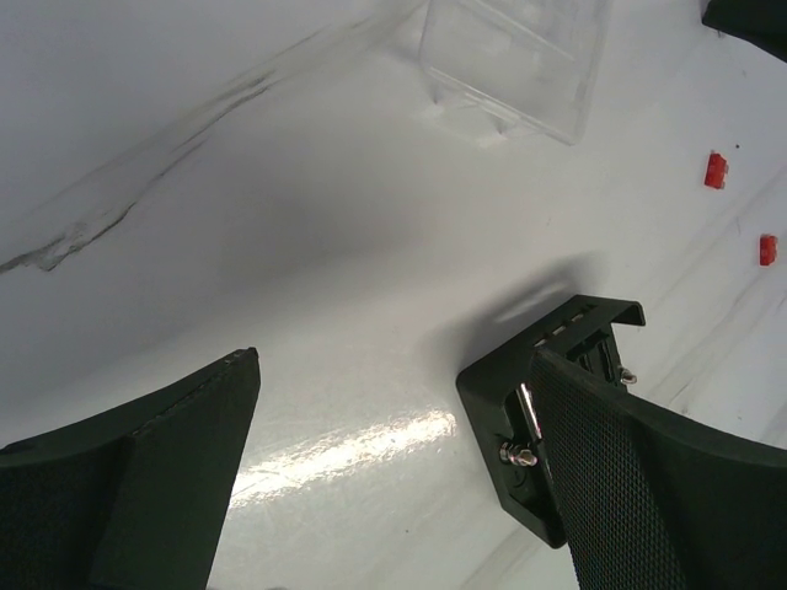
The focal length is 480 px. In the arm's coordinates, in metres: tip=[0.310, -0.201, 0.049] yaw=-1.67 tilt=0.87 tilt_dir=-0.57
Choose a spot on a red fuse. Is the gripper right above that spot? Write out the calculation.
Red fuse: at (717, 165)
Spot straight below the gripper: (326, 331)
Offset right in the image: about 0.245 m
Offset up in the image: about 0.078 m
Image right, in the arm's axes = (cos(yaw), sin(yaw)) = (cos(-1.67), sin(-1.67)) = (-0.099, -0.995)
Image up, in the arm's axes = (-sin(yaw), cos(yaw)) = (0.995, -0.099)
Move = offset right * image right + offset up * image up = 0.245 * (-0.099, -0.995) + 0.078 * (0.995, -0.099) = (0.053, -0.251) m
Goal = tip + move = (0.310, -0.201) + (0.053, -0.251) = (0.363, -0.452) m
Length of the move = sqrt(0.053^2 + (-0.251)^2) = 0.257 m
Lined up (within 0.02 m)? 0.257 >= 0.02, so no
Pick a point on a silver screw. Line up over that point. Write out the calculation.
Silver screw: at (518, 455)
Spot straight below the gripper: (326, 331)
Offset right in the image: about 0.080 m
Offset up in the image: about -0.060 m
Image right, in the arm's axes = (cos(yaw), sin(yaw)) = (cos(-1.67), sin(-1.67)) = (-0.099, -0.995)
Image up, in the arm's axes = (-sin(yaw), cos(yaw)) = (0.995, -0.099)
Move = offset right * image right + offset up * image up = 0.080 * (-0.099, -0.995) + (-0.060) * (0.995, -0.099) = (-0.068, -0.074) m
Goal = tip + move = (0.310, -0.201) + (-0.068, -0.074) = (0.242, -0.275) m
Length of the move = sqrt((-0.068)^2 + (-0.074)^2) = 0.100 m
Lined up before moving (within 0.02 m)? 0.100 >= 0.02, so no
